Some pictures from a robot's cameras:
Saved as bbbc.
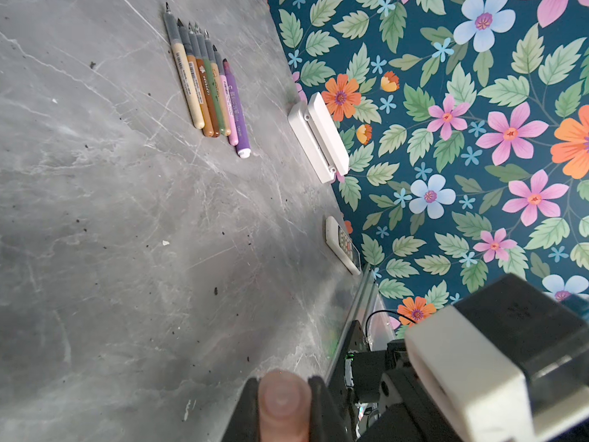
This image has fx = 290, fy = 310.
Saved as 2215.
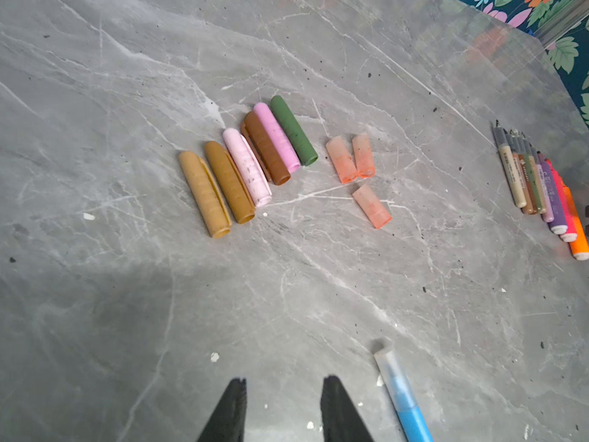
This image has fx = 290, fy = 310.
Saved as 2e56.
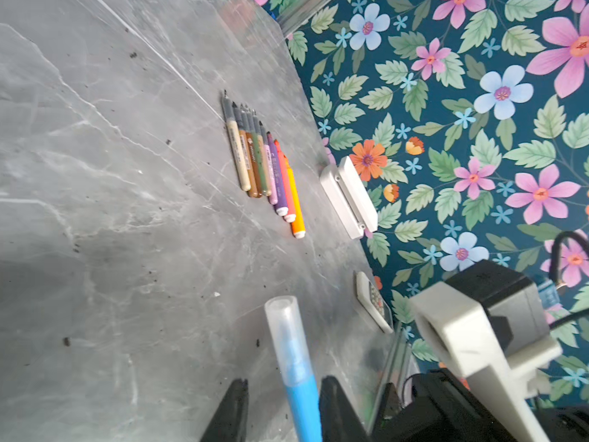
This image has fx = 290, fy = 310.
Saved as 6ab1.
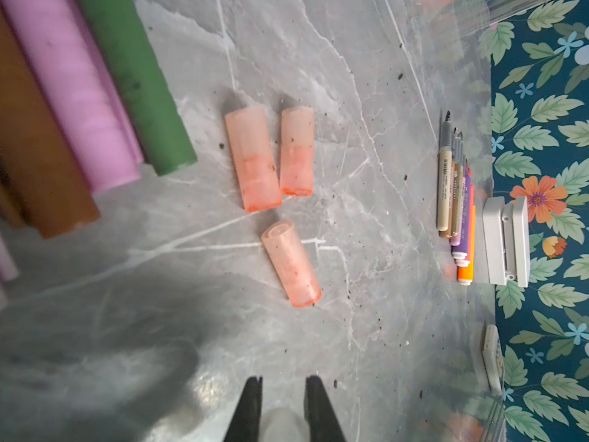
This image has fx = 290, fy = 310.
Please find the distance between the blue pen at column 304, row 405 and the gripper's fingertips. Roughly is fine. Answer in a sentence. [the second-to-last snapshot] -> I'd put it at 43mm.
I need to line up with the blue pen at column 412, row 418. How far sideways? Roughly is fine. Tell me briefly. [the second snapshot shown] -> 85mm to the right, more or less.
